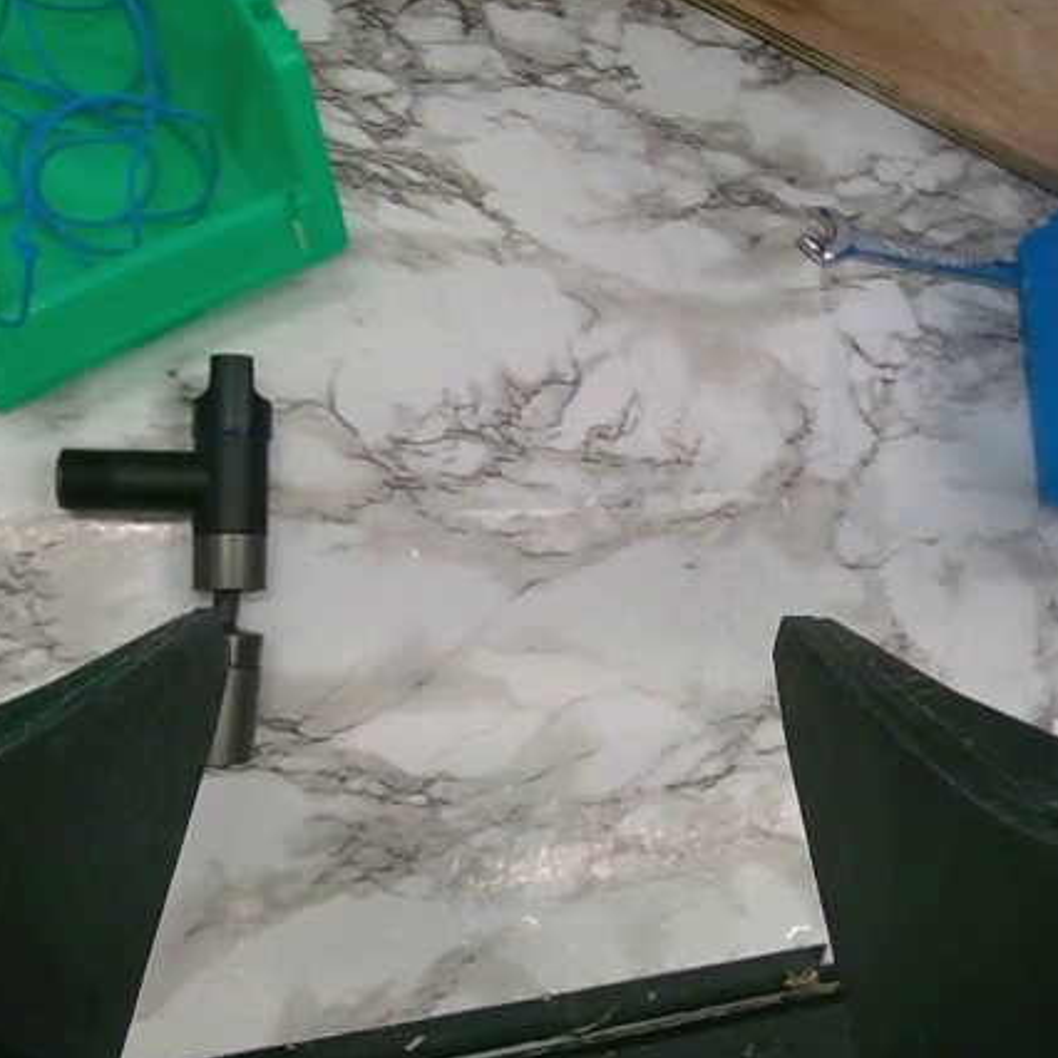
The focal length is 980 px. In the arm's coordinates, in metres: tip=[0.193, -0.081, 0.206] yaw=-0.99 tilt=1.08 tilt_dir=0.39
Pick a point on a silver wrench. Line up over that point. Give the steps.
Silver wrench: pixel (830, 239)
Where the gripper would land: (340, 666)
Error right in the picture: about 0.204 m
Error up in the picture: about 0.183 m
Picture right, in the arm's axes = (cos(yaw), sin(yaw)) = (cos(-0.99), sin(-0.99)) = (0.549, -0.836)
Picture up, in the arm's axes = (-sin(yaw), cos(yaw)) = (0.836, 0.549)
Move = error right * picture right + error up * picture up = 0.204 * (0.549, -0.836) + 0.183 * (0.836, 0.549) = (0.265, -0.070) m
Target = tip + move = (0.193, -0.081) + (0.265, -0.070) = (0.458, -0.151) m
Distance to move = sqrt(0.265^2 + (-0.070)^2) = 0.274 m
Lined up before moving (within 0.02 m)? 0.274 >= 0.02, so no
